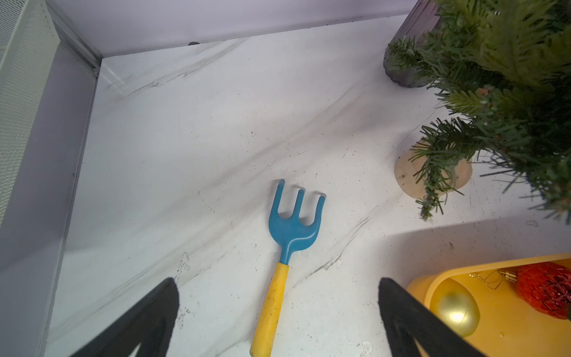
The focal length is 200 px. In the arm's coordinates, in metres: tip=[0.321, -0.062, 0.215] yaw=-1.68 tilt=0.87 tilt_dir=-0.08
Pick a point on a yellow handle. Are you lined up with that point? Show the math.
Yellow handle: at (262, 344)
Spot straight below the gripper: (287, 275)
Offset right in the image ≈ -0.029 m
Offset up in the image ≈ -0.069 m
Image right, in the arm's axes = (cos(yaw), sin(yaw)) = (cos(-1.68), sin(-1.68)) = (-0.109, -0.994)
Image up, in the arm's axes = (-sin(yaw), cos(yaw)) = (0.994, -0.109)
Move = offset right × image right + offset up × image up = -0.029 × (-0.109, -0.994) + (-0.069) × (0.994, -0.109) = (-0.065, 0.036) m
Target = tip + move = (0.321, -0.062) + (-0.065, 0.036) = (0.256, -0.026) m
Length of the move = √((-0.065)² + 0.036²) = 0.074 m
Lined up (within 0.02 m)? 0.074 ≥ 0.02, so no
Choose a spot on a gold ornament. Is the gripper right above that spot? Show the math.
Gold ornament: at (453, 303)
Spot straight below the gripper: (287, 275)
Offset right in the image ≈ 0.184 m
Offset up in the image ≈ -0.026 m
Image right, in the arm's axes = (cos(yaw), sin(yaw)) = (cos(-1.68), sin(-1.68)) = (-0.109, -0.994)
Image up, in the arm's axes = (-sin(yaw), cos(yaw)) = (0.994, -0.109)
Move = offset right × image right + offset up × image up = 0.184 × (-0.109, -0.994) + (-0.026) × (0.994, -0.109) = (-0.046, -0.180) m
Target = tip + move = (0.321, -0.062) + (-0.046, -0.180) = (0.275, -0.242) m
Length of the move = √((-0.046)² + (-0.180)²) = 0.186 m
Lined up (within 0.02 m)? 0.186 ≥ 0.02, so no
